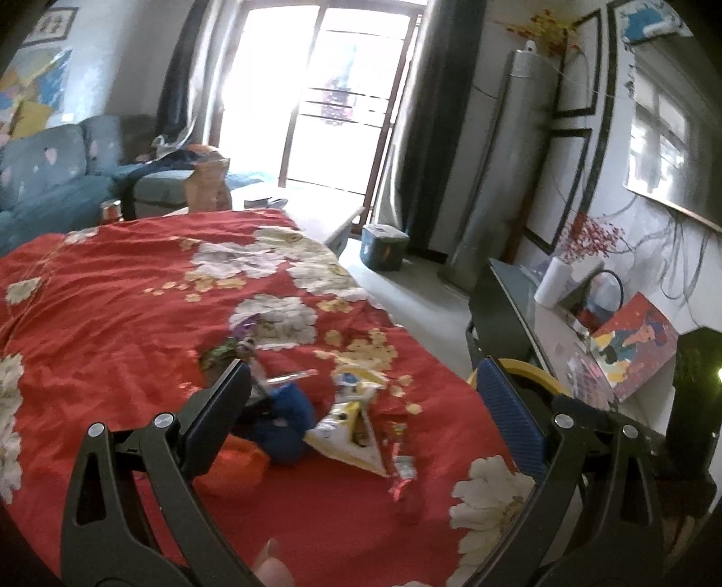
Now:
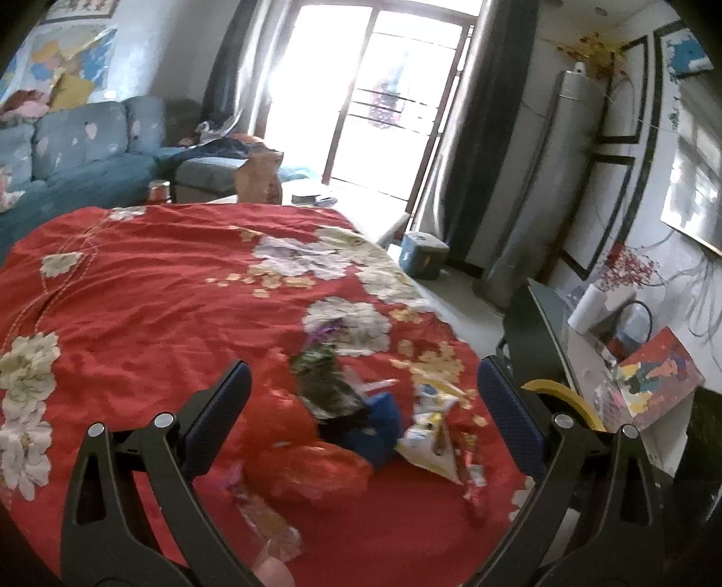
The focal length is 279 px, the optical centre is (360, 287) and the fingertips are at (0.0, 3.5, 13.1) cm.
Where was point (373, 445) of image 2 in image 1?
[285, 437]
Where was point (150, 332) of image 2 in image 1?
[95, 343]
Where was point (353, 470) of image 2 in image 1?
[248, 462]
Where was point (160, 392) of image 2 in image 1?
[102, 396]
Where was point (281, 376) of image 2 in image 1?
[191, 372]
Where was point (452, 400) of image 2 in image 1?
[374, 388]
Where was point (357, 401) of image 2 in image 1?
[260, 391]
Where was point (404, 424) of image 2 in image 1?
[318, 414]
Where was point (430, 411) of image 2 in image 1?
[349, 400]
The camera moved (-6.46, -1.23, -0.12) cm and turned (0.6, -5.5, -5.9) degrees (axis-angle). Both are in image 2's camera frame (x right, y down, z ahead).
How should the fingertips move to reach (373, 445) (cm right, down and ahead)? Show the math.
Same point in image 1: (285, 437)
Lens distortion: too large to triangulate
Estimated depth ≈ 19.9 cm
Right of the camera ≈ 1.1 cm
Down from the camera ≈ 12.7 cm
From the fingertips = (right, down, depth) − fingertips = (1.1, 12.7, 19.9) − (0.0, 3.5, 13.1) = (1.1, 9.2, 6.8) cm
Between the fingers? no
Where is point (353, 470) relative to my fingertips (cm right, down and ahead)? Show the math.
Same point in image 1: (248, 462)
Lens distortion: too large to triangulate
Estimated depth ≈ 14.8 cm
Right of the camera ≈ -0.5 cm
Down from the camera ≈ 11.5 cm
From the fingertips = (right, down, depth) − fingertips = (-0.5, 11.5, 14.8) − (0.0, 3.5, 13.1) = (-0.5, 8.0, 1.7) cm
Between the fingers? no
